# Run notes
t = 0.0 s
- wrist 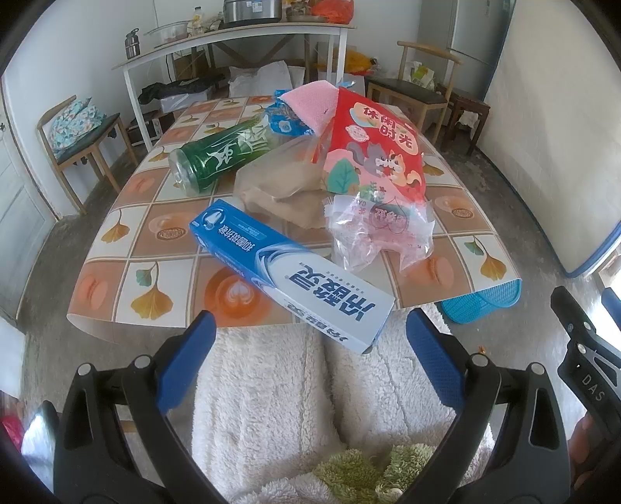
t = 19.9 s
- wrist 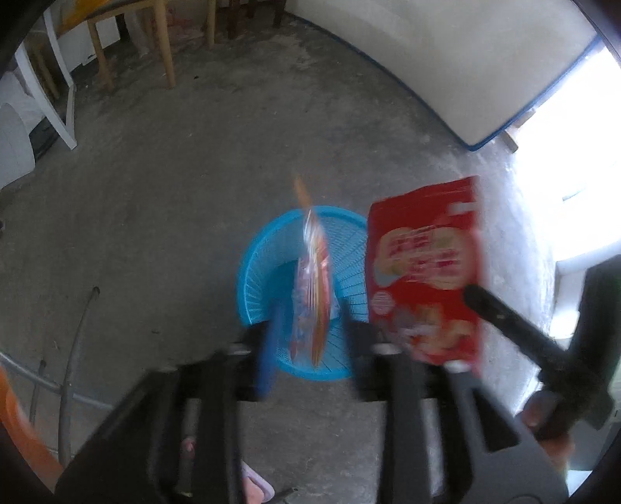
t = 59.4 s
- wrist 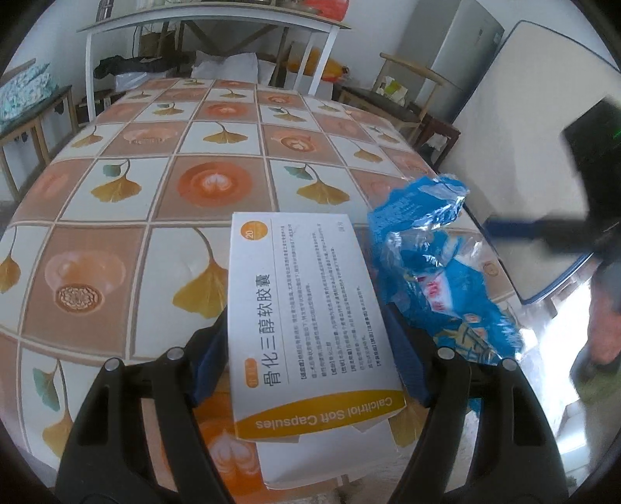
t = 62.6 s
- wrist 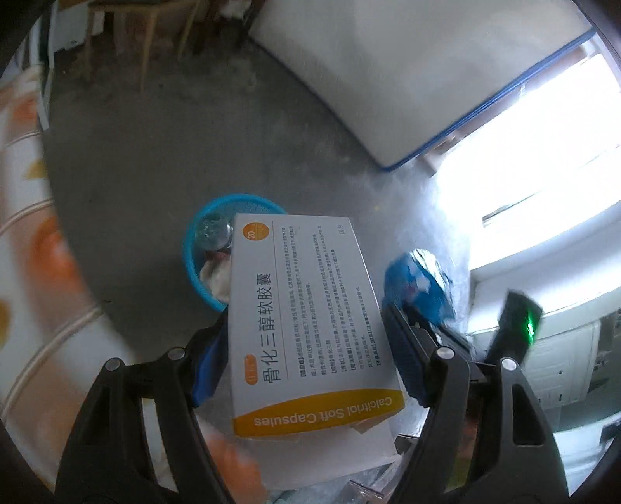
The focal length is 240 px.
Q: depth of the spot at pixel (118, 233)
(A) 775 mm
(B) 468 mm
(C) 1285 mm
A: (B) 468 mm
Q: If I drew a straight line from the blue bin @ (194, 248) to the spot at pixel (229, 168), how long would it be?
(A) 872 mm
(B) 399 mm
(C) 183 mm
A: (B) 399 mm
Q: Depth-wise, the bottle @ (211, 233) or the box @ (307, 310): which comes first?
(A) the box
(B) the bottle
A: (A) the box
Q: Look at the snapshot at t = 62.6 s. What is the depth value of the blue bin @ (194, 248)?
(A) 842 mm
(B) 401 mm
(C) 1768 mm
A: (B) 401 mm
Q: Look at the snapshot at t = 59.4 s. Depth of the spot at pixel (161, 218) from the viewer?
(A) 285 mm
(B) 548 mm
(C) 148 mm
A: (C) 148 mm
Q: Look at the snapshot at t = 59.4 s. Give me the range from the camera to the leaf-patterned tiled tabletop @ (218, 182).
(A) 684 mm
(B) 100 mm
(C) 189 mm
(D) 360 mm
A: (C) 189 mm
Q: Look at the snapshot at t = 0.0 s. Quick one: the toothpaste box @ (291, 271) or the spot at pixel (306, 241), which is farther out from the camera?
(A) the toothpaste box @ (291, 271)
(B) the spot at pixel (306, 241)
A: (B) the spot at pixel (306, 241)
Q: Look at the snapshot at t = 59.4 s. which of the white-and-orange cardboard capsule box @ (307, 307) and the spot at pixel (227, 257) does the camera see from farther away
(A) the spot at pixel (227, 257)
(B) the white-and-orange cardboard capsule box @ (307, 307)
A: (A) the spot at pixel (227, 257)
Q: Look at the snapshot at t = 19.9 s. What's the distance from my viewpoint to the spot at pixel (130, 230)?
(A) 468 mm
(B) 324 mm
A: (A) 468 mm
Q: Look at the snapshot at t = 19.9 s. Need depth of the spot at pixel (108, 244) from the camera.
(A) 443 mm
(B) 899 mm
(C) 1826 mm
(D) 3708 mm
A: (A) 443 mm
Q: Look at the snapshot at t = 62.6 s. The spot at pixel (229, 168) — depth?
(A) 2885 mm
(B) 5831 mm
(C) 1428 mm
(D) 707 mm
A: (D) 707 mm
